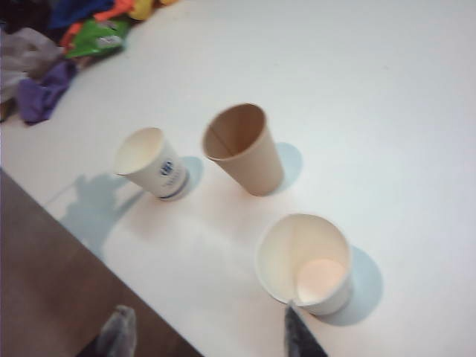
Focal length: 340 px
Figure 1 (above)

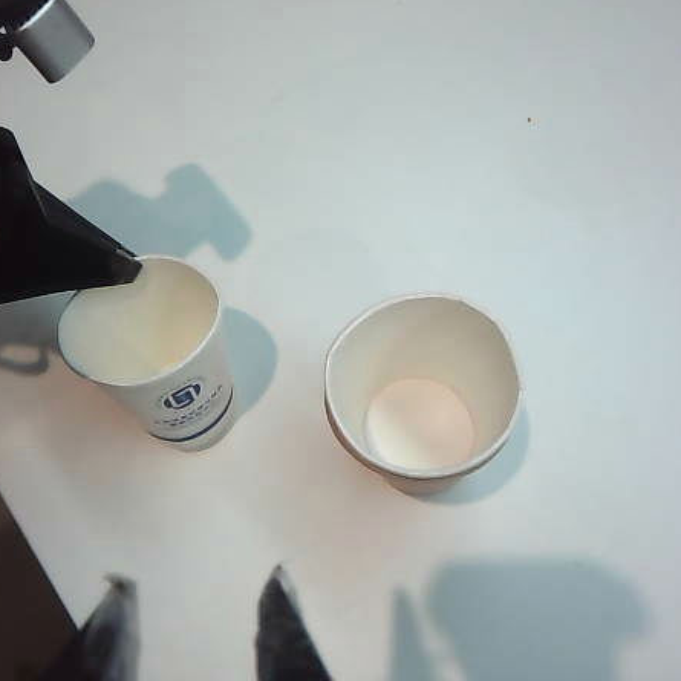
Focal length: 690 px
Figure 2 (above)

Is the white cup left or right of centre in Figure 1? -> Left.
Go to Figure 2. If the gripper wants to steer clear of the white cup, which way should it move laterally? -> Right.
